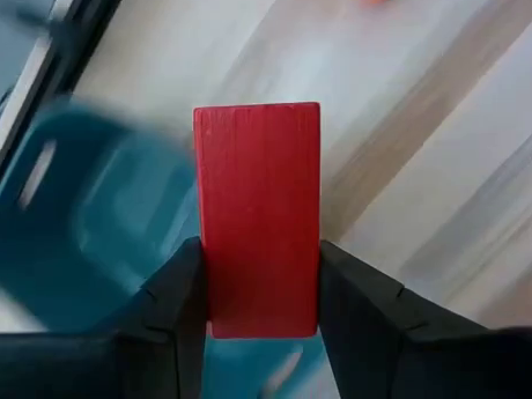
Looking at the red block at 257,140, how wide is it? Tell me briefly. Edge to edge, the red block at 257,140 spans 2.8 cm.
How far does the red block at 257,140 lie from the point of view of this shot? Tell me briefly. The distance from the camera to the red block at 257,140 is 8.7 cm.
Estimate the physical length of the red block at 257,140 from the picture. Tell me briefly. Lengthwise, the red block at 257,140 comes in at around 5.8 cm.
